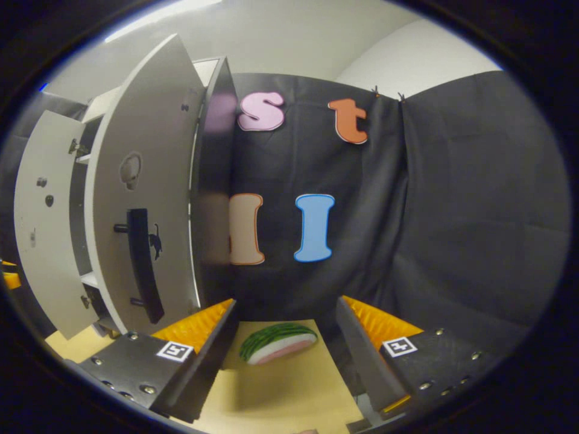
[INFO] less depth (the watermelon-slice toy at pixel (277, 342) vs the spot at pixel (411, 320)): The watermelon-slice toy at pixel (277, 342).
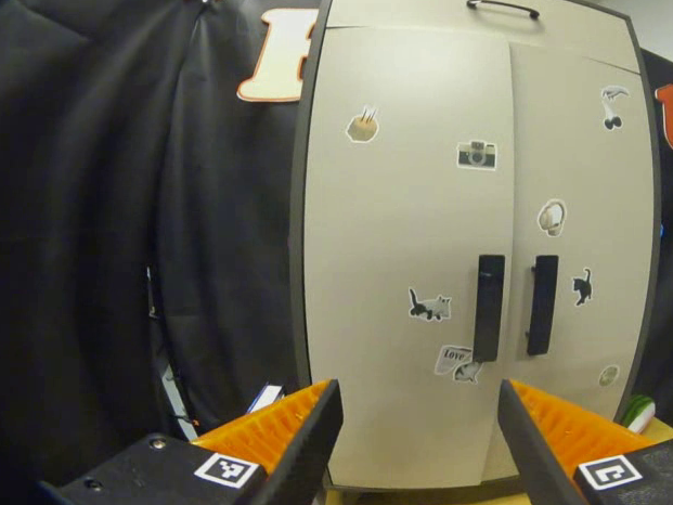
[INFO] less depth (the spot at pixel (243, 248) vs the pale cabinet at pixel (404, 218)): The pale cabinet at pixel (404, 218).
